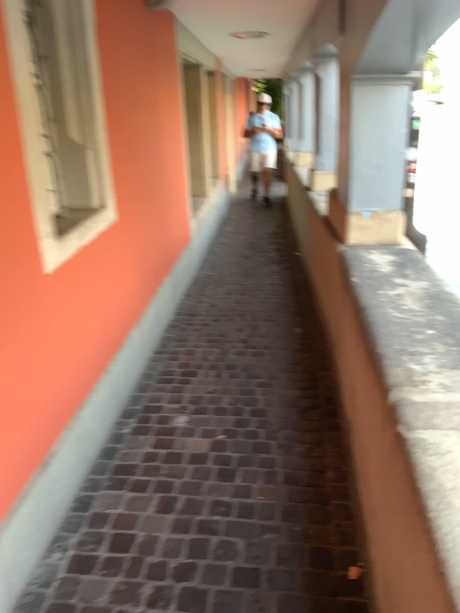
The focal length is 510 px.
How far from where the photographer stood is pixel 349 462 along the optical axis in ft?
6.66

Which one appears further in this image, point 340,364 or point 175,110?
point 175,110

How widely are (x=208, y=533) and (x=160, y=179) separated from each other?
2.56 metres

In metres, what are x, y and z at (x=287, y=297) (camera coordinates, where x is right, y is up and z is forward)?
(0.45, 0.06, 4.09)

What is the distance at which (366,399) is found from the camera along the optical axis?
1.59 m

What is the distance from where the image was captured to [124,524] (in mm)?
1880

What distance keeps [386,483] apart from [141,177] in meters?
2.41

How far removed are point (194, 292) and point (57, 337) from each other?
2.33 meters

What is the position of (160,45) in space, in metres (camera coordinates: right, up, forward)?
(-0.49, 1.80, 3.57)

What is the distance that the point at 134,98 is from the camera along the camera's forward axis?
2973mm

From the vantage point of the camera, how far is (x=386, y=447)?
1.36 meters

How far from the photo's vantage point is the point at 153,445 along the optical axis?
2.32 m

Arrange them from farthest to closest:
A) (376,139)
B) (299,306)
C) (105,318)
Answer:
(299,306) > (376,139) > (105,318)

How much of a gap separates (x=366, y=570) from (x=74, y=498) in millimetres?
1109

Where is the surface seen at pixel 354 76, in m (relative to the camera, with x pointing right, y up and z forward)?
(0.62, 1.14, 2.56)

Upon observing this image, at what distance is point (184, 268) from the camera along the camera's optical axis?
471cm

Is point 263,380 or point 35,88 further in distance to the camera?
point 263,380

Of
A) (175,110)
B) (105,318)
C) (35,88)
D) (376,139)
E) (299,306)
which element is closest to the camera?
(35,88)

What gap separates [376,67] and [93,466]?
2212 mm

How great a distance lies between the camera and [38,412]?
178cm

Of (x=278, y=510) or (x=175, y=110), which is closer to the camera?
(x=278, y=510)

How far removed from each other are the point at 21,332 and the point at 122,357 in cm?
106

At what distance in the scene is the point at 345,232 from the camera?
2861 millimetres
